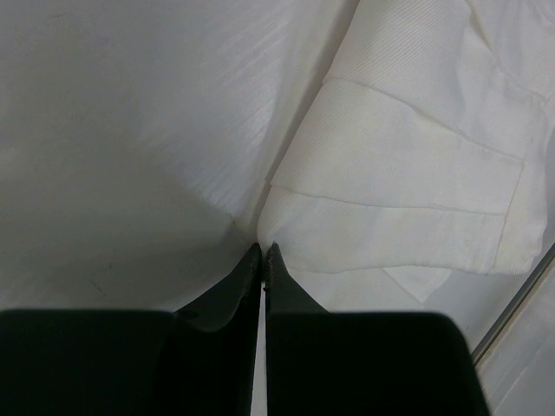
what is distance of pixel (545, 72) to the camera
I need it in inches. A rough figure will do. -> 9 in from the camera.
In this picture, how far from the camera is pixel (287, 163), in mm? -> 142 mm, roughly.
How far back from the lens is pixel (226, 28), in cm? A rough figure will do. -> The camera is 11 cm from pixel (226, 28).
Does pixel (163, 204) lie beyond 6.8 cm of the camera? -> yes
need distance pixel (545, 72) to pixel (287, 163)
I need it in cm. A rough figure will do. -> I get 21 cm.
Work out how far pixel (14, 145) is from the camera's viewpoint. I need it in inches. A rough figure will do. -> The camera is 4 in from pixel (14, 145).
